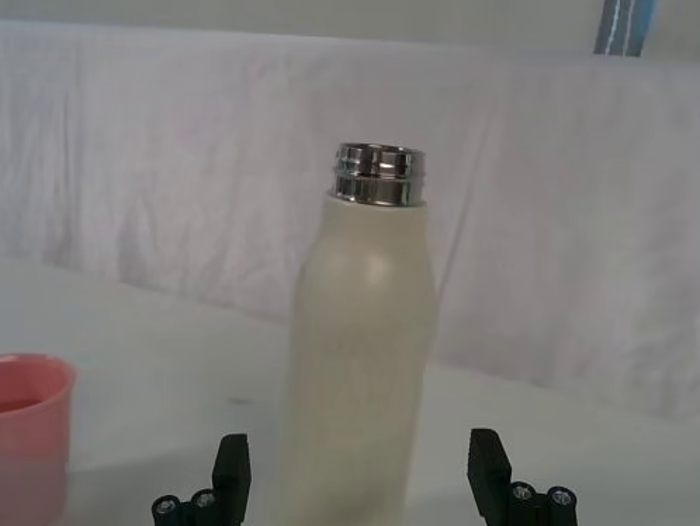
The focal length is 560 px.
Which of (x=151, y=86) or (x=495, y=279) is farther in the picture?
(x=151, y=86)

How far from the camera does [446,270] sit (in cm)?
59.8

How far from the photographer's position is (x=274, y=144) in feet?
2.108

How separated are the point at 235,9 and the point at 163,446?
69.3 cm

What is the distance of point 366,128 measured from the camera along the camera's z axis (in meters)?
0.601

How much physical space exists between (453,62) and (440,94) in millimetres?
33

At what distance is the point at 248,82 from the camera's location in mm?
641

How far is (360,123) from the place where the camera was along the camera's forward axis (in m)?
0.601

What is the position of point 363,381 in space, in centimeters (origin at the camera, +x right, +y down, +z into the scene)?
(0.6, 5.3, 24.8)

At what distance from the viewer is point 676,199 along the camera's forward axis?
50.8cm

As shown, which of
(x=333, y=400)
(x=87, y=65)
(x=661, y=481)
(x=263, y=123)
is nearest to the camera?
(x=333, y=400)

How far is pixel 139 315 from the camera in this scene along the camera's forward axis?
0.606m

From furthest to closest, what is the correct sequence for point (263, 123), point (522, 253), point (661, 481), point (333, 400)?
point (263, 123) > point (522, 253) > point (661, 481) > point (333, 400)

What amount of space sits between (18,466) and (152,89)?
0.529 m

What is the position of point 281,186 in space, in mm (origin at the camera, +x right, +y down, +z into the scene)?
(-80, -90, 650)

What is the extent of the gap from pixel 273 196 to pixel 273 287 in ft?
0.369

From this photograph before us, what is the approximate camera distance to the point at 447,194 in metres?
0.581

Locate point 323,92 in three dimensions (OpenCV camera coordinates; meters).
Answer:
(-0.029, -0.188, 0.610)

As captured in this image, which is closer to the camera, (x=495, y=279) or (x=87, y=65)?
(x=495, y=279)

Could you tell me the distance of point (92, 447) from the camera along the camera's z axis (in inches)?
14.85

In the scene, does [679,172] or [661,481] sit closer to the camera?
[661,481]

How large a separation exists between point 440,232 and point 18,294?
0.483 meters

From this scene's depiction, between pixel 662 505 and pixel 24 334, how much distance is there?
1.857 ft
